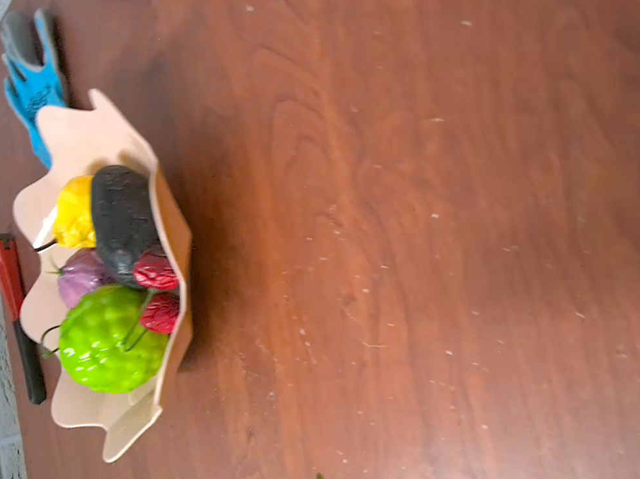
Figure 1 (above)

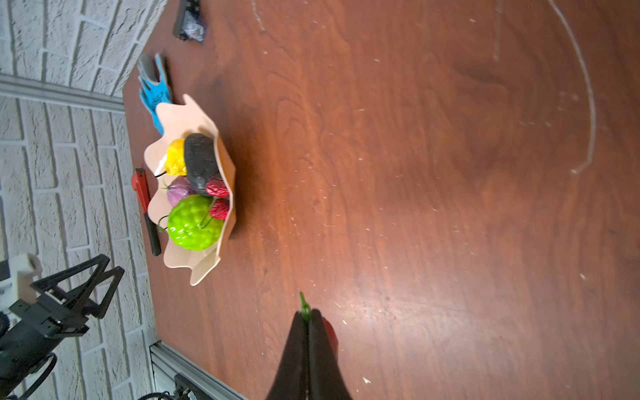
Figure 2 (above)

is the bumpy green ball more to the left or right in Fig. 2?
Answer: left
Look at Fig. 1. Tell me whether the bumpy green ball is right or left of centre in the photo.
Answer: left
